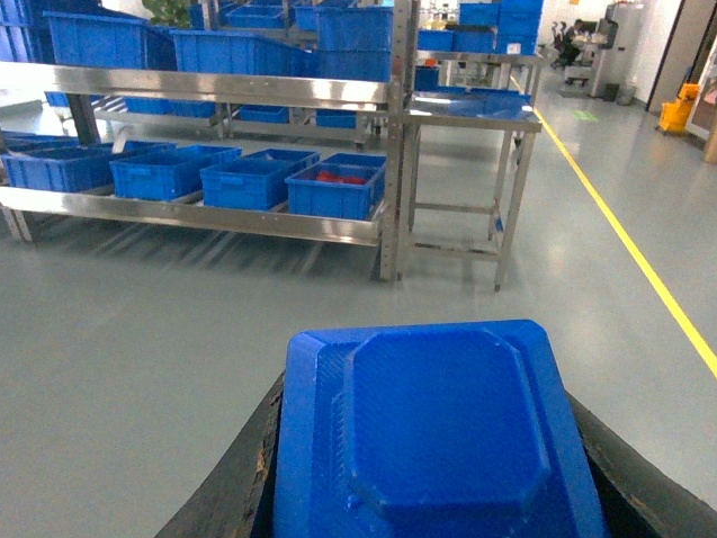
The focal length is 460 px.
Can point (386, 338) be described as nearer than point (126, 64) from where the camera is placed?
Yes

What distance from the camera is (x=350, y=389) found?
0.068 m

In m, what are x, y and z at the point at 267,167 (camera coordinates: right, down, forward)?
(-0.467, -0.522, 2.364)

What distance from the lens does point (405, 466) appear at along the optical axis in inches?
2.43

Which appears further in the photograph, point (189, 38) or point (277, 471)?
point (189, 38)

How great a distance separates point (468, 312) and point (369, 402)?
1.979 metres

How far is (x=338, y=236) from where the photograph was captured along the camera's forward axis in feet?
6.401

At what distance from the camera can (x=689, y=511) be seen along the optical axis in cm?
5.9

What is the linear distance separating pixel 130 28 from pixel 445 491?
209.0cm

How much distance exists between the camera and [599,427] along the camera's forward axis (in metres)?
0.080

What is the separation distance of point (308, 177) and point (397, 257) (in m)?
0.567

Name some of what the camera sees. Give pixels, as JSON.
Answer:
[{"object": "bottom shelf", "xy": [223, 217]}]

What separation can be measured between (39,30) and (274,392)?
92.33 inches

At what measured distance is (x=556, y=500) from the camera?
0.201ft

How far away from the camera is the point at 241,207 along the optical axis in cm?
204.0

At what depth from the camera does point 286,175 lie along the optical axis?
219.1cm

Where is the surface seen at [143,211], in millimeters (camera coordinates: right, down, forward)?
(-962, -259, 2065)

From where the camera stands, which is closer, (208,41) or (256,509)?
(256,509)
